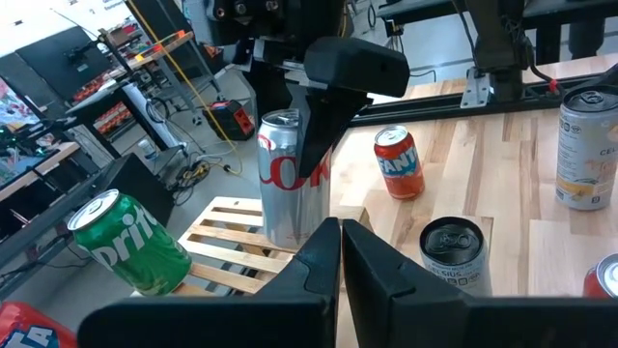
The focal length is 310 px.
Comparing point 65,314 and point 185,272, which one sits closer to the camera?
point 185,272

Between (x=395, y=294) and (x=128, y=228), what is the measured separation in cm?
31.5

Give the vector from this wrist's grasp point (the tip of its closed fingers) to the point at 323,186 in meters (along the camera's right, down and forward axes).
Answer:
(0.000, -0.011, 0.161)

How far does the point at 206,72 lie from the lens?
4.324 meters

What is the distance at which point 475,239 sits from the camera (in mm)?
273

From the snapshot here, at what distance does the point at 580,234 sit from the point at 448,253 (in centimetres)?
25.1

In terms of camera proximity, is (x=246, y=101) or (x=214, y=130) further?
(x=246, y=101)

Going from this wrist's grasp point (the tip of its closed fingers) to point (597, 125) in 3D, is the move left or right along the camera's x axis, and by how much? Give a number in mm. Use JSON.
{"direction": "right", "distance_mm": 299}

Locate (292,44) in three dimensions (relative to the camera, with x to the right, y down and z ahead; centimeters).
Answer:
(-1.5, -10.0, 23.6)

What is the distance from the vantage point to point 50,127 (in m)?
2.788

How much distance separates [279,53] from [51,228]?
8.998 feet

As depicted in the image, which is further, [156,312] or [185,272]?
[185,272]

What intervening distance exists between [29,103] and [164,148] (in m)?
1.419

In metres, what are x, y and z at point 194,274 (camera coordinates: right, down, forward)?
(-0.137, 0.113, 0.363)

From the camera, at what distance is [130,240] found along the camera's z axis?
0.306m

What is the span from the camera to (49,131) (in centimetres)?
276.2

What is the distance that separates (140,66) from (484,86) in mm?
3828

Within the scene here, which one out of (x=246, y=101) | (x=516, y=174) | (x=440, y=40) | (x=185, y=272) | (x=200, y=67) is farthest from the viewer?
(x=200, y=67)

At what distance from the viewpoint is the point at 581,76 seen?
23.61 inches

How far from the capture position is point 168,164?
3.216 m

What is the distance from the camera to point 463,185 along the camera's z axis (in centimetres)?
52.9

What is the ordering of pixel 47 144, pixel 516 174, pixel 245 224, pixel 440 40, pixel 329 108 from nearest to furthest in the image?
pixel 329 108
pixel 245 224
pixel 516 174
pixel 47 144
pixel 440 40

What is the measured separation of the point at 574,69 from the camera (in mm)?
637

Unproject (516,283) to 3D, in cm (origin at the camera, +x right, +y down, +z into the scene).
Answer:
(24.9, 13.0, 37.7)

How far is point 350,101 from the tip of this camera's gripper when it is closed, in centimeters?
14.0

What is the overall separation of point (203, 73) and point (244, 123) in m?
1.752

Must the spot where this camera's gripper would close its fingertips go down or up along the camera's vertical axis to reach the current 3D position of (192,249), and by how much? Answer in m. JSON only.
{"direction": "down", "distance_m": 0.075}
